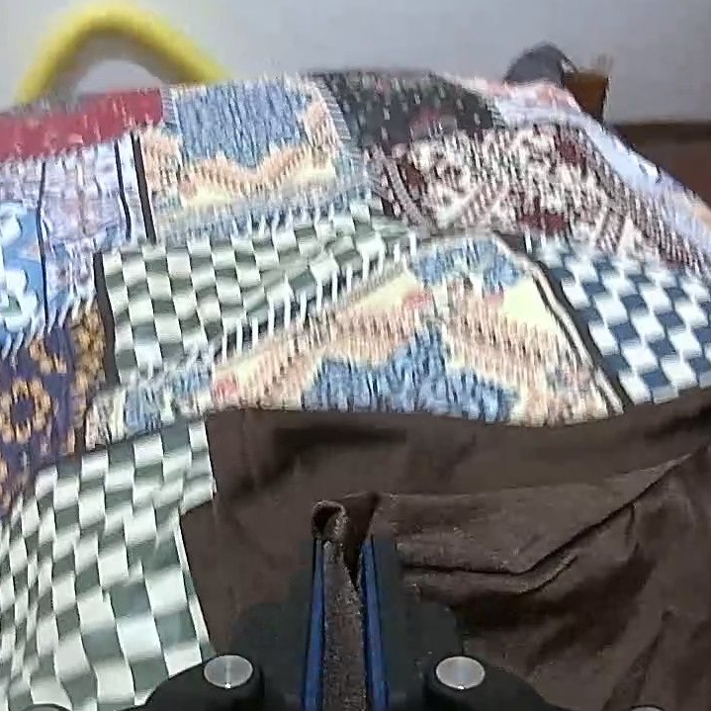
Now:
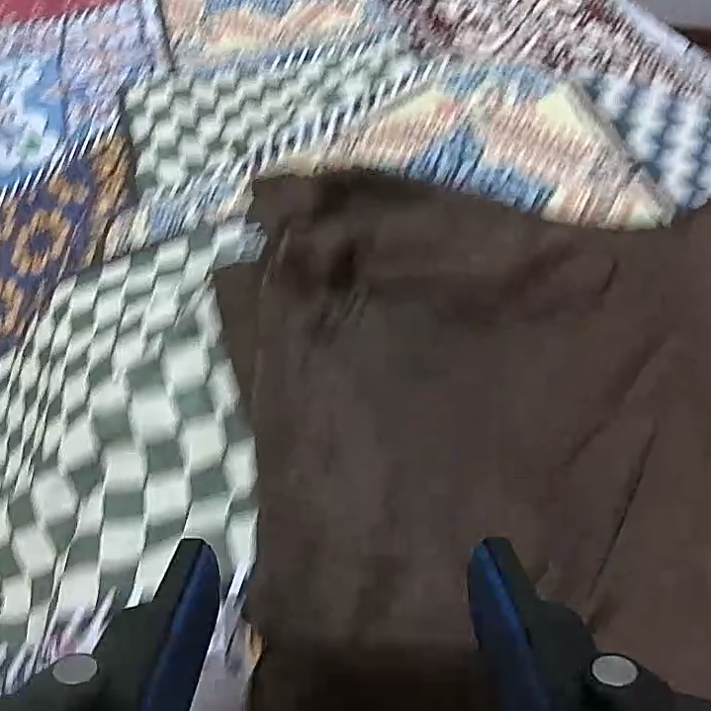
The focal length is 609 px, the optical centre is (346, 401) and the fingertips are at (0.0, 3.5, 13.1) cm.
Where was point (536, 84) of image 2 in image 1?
[503, 271]
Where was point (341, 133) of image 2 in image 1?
[311, 322]
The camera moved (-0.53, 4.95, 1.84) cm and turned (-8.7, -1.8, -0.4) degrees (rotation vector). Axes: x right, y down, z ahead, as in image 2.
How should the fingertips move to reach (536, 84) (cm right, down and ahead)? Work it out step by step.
In image 1: (503, 271)
Lens distortion: too large to triangulate
Depth ≈ 26.7 cm
Right of the camera ≈ 9.6 cm
Down from the camera ≈ -16.0 cm
Offset = (right, down, depth) − fingertips = (9.6, -16.0, 26.7) − (0.0, 3.5, 13.1) = (9.6, -19.5, 13.6) cm
Between the fingers? no
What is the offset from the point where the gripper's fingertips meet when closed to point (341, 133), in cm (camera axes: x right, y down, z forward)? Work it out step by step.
In image 1: (311, 322)
Lens distortion: too large to triangulate
Depth ≈ 30.1 cm
Right of the camera ≈ -0.2 cm
Down from the camera ≈ -14.2 cm
Offset = (right, down, depth) − fingertips = (-0.2, -14.2, 30.1) − (0.0, 3.5, 13.1) = (-0.2, -17.7, 17.0) cm
Between the fingers? no
